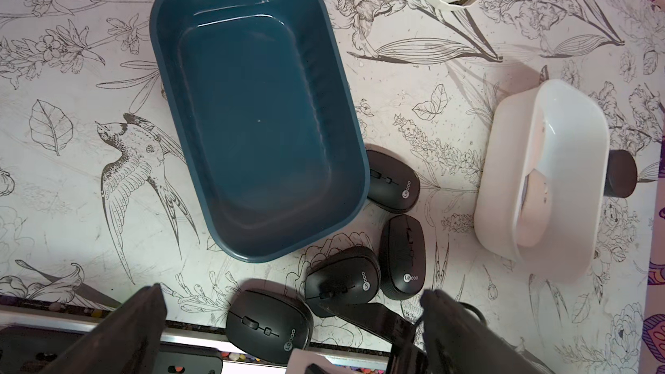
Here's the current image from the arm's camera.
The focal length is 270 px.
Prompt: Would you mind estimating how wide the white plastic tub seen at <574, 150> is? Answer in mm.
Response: 165

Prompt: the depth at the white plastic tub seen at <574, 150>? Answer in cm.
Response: 41.4

